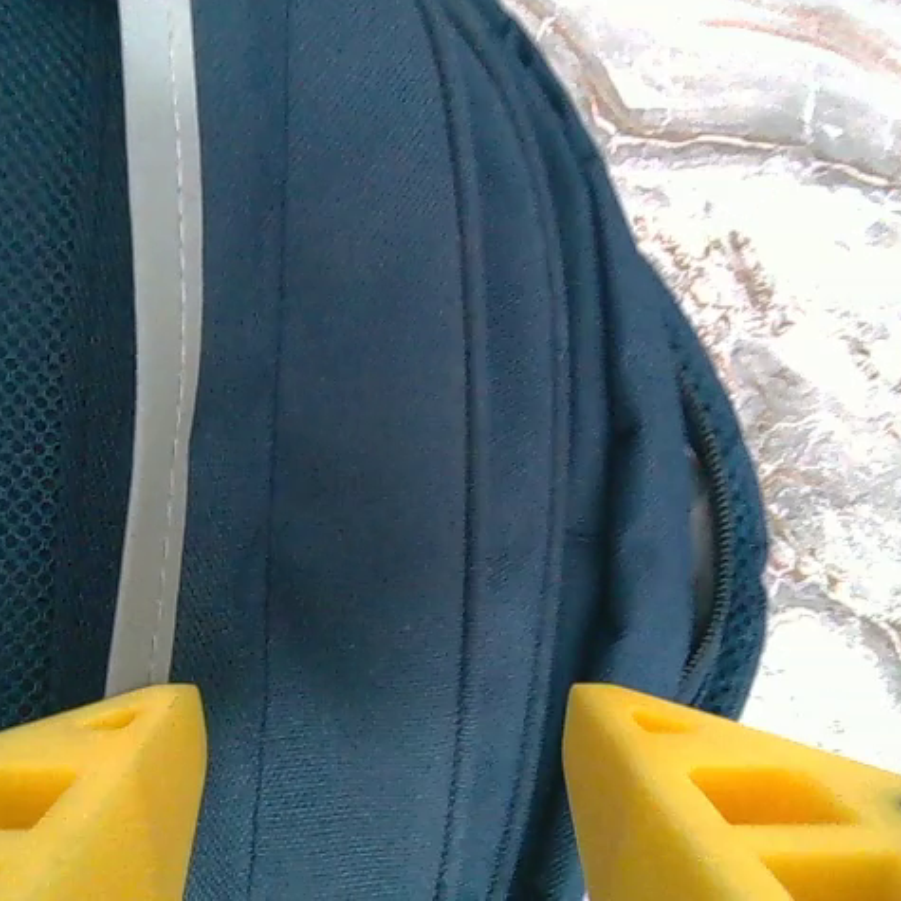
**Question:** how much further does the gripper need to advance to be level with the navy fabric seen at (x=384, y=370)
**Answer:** 4.0 cm

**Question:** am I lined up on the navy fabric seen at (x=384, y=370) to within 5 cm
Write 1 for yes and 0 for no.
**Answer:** 1

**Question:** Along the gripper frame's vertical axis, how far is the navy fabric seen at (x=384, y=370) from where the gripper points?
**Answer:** 3.3 cm up

